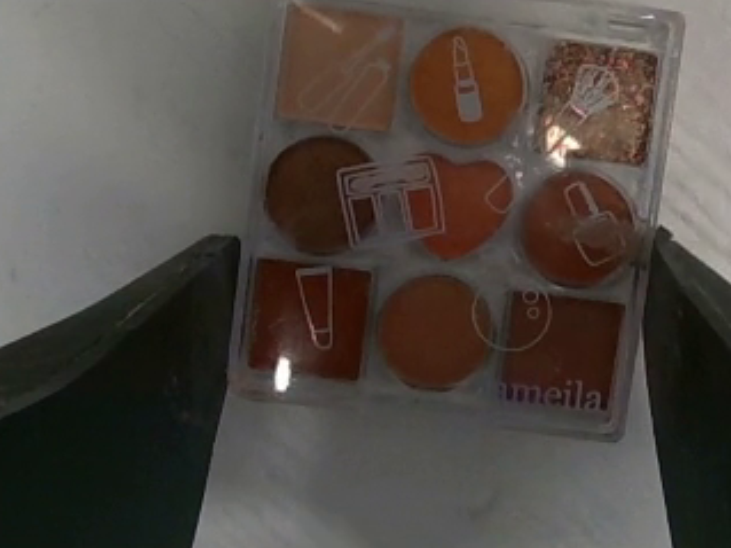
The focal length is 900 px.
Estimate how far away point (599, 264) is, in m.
0.14
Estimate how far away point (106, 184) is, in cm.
14.9
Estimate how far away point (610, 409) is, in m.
0.14
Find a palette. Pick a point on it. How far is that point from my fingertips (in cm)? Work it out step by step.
Where the fingertips would meet: at (441, 262), depth ≈ 14.9 cm
Palette: at (461, 138), depth ≈ 14.0 cm
Forward = object depth - fingertip depth = 14.0 - 14.9 = -0.9 cm
Right of the fingertips ≈ 0.4 cm
Down from the fingertips ≈ -2.0 cm
Straight-line distance = √(forward² + right² + down²) = √((-0.9)² + 0.4² + (-2.0)²) = 2.2 cm
